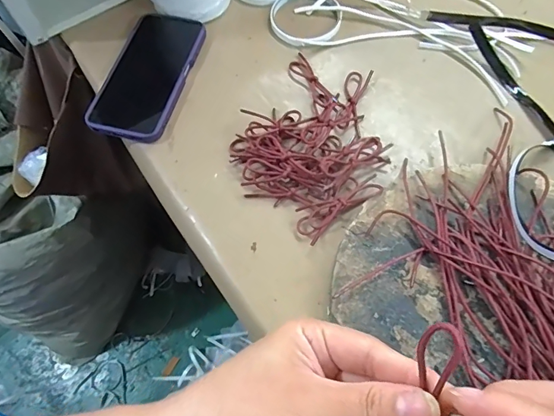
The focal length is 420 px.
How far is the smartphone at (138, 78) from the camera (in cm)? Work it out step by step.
Opposite edges: (173, 16), (118, 137)
True span across the line of sight ≈ 14.2 cm
Span in the image = sqrt((173 - 118)^2 + (137 - 16)^2) = 133 px
Distance from the camera = focal length * true span / span in the image = 420 * 14.2 / 133 = 44.8 cm
